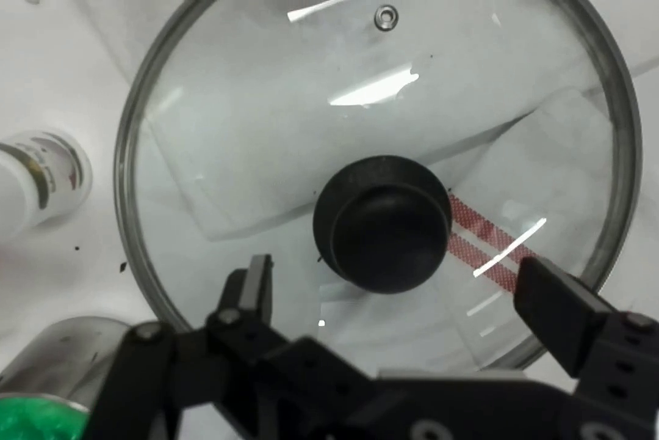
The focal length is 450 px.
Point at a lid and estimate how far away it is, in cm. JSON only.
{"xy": [386, 227], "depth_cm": 16.9}
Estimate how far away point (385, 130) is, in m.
0.218
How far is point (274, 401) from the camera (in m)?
0.095
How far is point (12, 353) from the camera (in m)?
0.259
